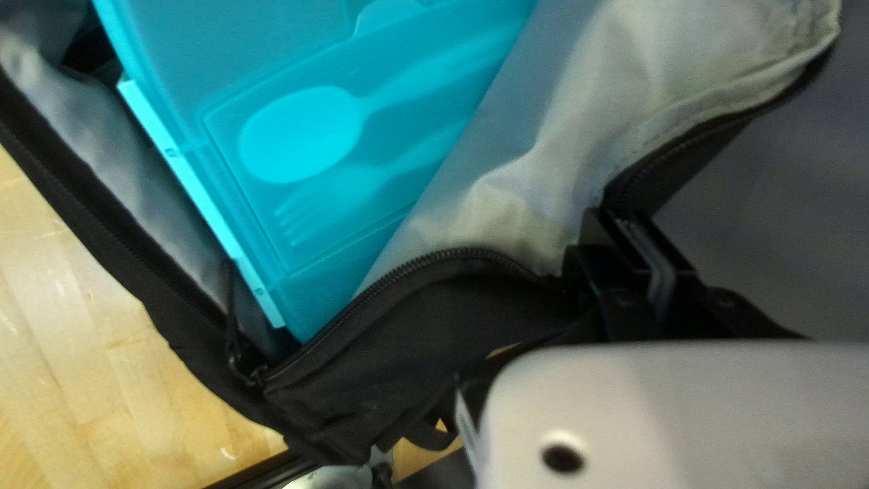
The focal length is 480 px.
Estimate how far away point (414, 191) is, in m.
0.237
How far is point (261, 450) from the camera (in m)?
0.420
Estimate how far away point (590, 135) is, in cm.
16.5
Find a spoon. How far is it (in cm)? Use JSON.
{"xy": [299, 135], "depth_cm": 19.3}
